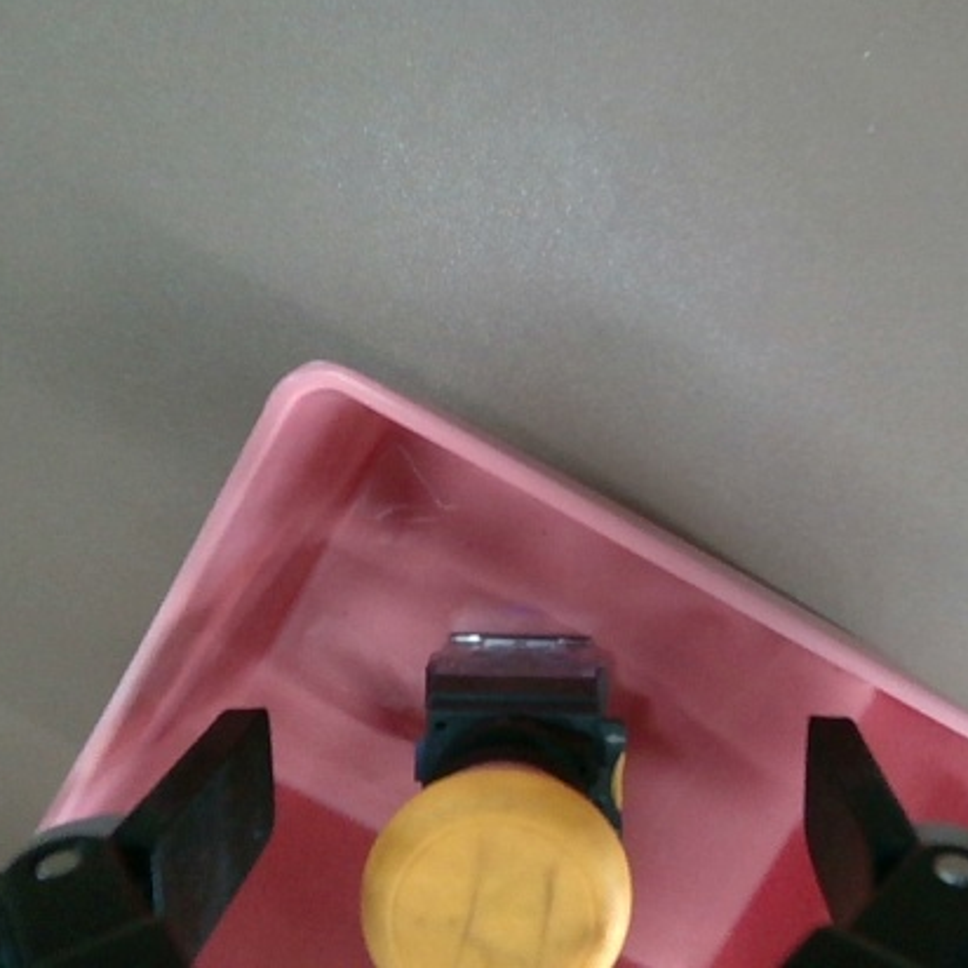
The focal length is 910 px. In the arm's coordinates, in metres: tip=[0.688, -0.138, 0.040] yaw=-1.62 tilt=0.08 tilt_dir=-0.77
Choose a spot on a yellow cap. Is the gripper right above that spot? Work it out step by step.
Yellow cap: at (499, 872)
Where the gripper would land: (547, 738)
Offset right in the picture ~ -0.007 m
Offset up in the picture ~ -0.003 m
Picture right, in the arm's axes = (cos(yaw), sin(yaw)) = (cos(-1.62), sin(-1.62)) = (-0.049, -0.999)
Picture up, in the arm's axes = (-sin(yaw), cos(yaw)) = (0.999, -0.049)
Move = offset right * picture right + offset up * picture up = -0.007 * (-0.049, -0.999) + (-0.003) * (0.999, -0.049) = (-0.003, 0.007) m
New position = tip + move = (0.688, -0.138) + (-0.003, 0.007) = (0.685, -0.131) m
Length of the move = sqrt((-0.003)**2 + 0.007**2) = 0.008 m
Lined up (within 0.02 m)? 0.008 < 0.02, so yes
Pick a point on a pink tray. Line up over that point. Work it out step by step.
Pink tray: at (374, 532)
Where the gripper would land: (547, 738)
Offset right in the picture ~ -0.038 m
Offset up in the picture ~ 0.030 m
Picture right, in the arm's axes = (cos(yaw), sin(yaw)) = (cos(-1.62), sin(-1.62)) = (-0.049, -0.999)
Picture up, in the arm's axes = (-sin(yaw), cos(yaw)) = (0.999, -0.049)
Move = offset right * picture right + offset up * picture up = -0.038 * (-0.049, -0.999) + 0.030 * (0.999, -0.049) = (0.032, 0.036) m
New position = tip + move = (0.688, -0.138) + (0.032, 0.036) = (0.720, -0.102) m
Length of the move = sqrt(0.032**2 + 0.036**2) = 0.048 m
Lined up before moving (within 0.02 m)? 0.048 >= 0.02, so no
